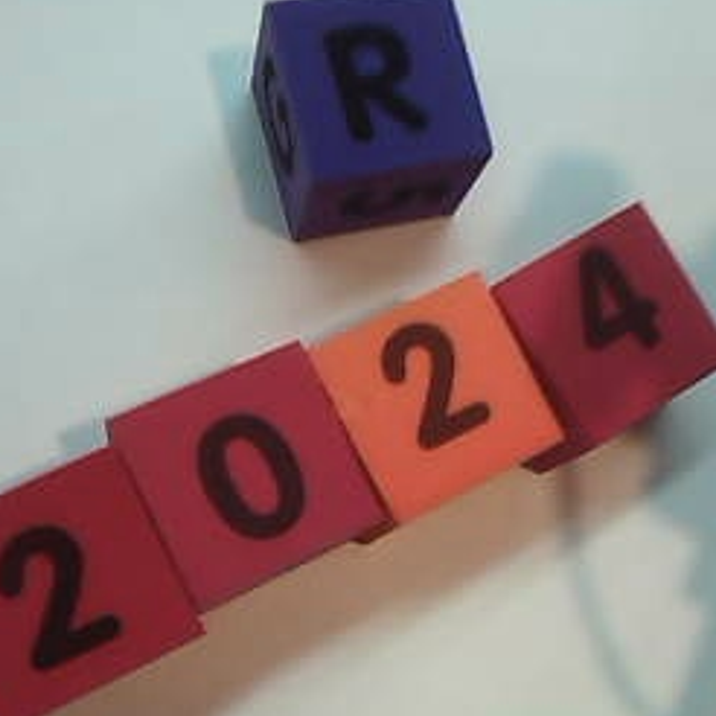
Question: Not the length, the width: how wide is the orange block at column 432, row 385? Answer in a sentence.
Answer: The true width of the orange block at column 432, row 385 is 5.0 cm.

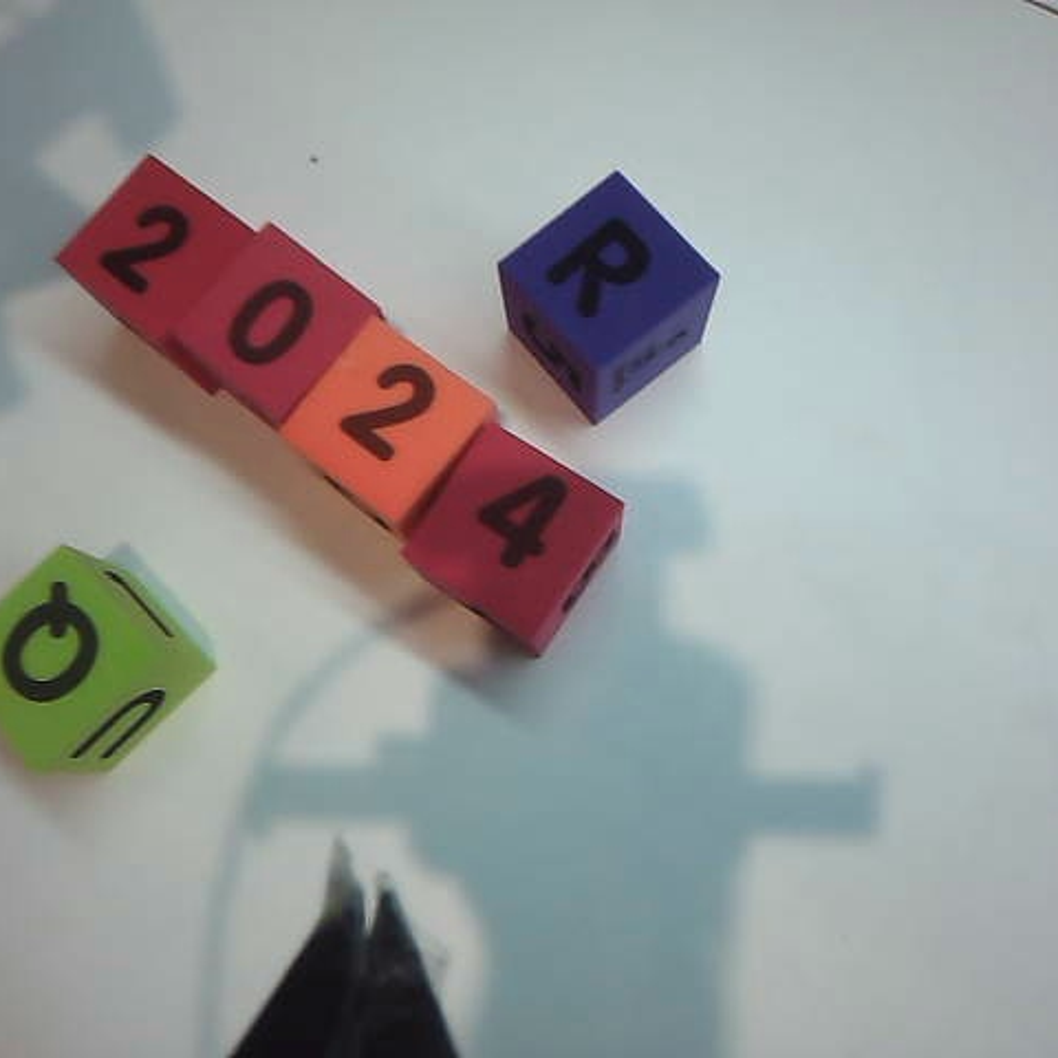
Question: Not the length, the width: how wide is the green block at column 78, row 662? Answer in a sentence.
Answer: The true width of the green block at column 78, row 662 is 6.3 cm.

